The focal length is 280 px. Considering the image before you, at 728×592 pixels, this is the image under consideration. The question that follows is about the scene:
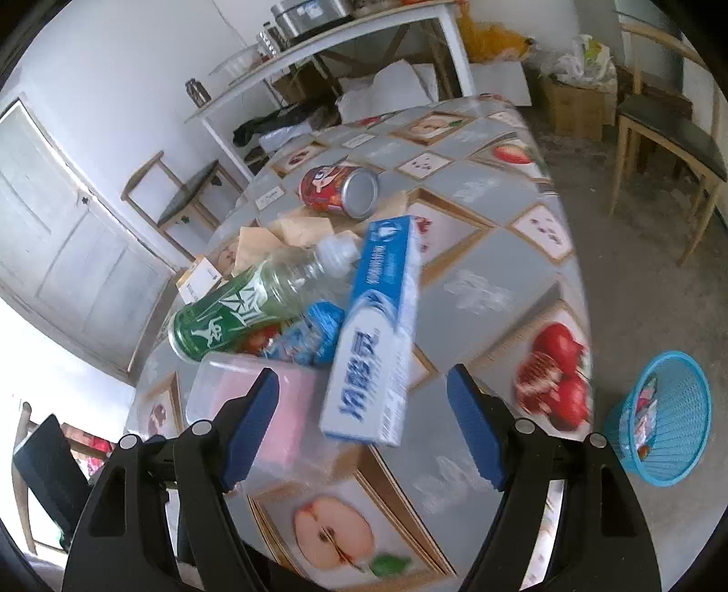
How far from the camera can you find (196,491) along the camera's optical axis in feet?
0.147

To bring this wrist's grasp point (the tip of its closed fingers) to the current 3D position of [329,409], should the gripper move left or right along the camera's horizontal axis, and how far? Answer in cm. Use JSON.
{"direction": "left", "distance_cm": 2.3}

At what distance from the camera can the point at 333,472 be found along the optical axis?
0.618ft

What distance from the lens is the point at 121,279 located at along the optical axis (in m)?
1.301

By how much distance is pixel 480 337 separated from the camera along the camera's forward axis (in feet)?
0.654

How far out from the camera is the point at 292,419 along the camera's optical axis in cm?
20.2

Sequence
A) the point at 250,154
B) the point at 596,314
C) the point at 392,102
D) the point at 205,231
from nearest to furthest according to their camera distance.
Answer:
the point at 596,314 < the point at 392,102 < the point at 205,231 < the point at 250,154

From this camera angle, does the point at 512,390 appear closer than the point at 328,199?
Yes

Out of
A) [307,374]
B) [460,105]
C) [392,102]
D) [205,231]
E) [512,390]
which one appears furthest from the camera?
[205,231]

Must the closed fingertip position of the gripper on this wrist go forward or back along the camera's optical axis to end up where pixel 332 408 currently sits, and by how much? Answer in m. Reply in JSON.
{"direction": "forward", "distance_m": 0.055}

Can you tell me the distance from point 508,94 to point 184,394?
1815 mm

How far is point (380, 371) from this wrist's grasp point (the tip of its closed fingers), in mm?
59

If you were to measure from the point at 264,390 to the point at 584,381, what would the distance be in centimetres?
21.3

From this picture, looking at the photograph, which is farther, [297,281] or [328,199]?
[328,199]

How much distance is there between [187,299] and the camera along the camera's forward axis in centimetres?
35.6

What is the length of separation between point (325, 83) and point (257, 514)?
2.233 metres

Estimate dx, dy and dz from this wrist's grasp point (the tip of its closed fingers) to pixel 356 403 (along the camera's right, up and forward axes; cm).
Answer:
(-0.4, -3.2, 5.1)

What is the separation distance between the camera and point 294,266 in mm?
248

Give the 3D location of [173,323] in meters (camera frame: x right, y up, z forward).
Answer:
(-0.213, -0.026, 0.266)

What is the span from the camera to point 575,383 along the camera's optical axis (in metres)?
0.152

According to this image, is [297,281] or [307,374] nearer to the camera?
[307,374]

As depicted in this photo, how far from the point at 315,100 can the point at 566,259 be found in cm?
135.3

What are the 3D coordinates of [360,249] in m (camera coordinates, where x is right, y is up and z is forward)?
(0.000, 0.048, 0.262)

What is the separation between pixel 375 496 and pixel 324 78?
2.272 m

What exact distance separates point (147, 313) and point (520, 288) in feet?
6.670

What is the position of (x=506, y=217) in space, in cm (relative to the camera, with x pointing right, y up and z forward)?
(14.8, 8.4, 24.8)

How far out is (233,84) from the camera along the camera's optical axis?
76.0 centimetres
